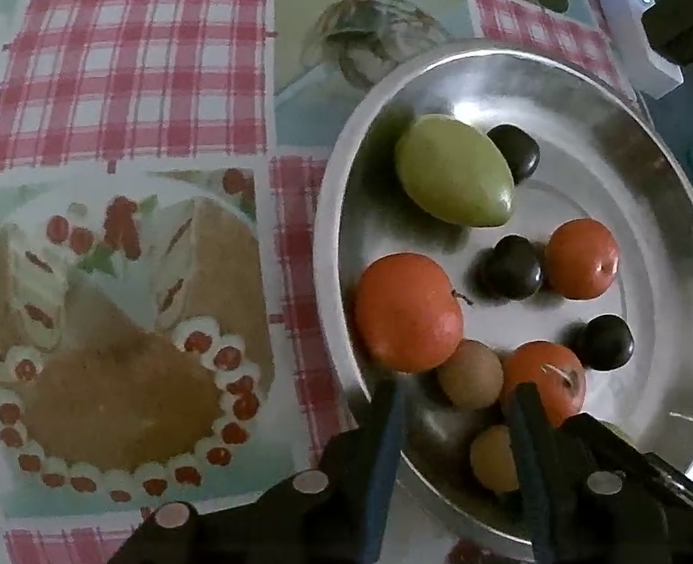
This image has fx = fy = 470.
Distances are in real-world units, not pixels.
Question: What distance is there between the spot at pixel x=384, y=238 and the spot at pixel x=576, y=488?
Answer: About 12.6 centimetres

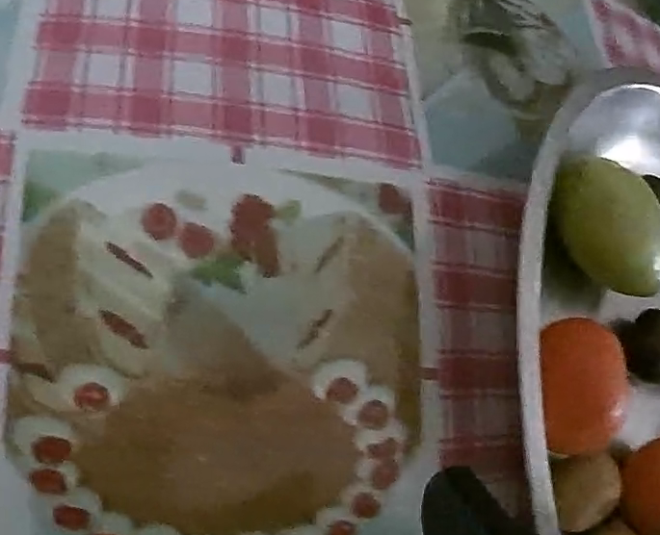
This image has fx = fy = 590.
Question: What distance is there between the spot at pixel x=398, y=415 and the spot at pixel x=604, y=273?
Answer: About 9.0 centimetres

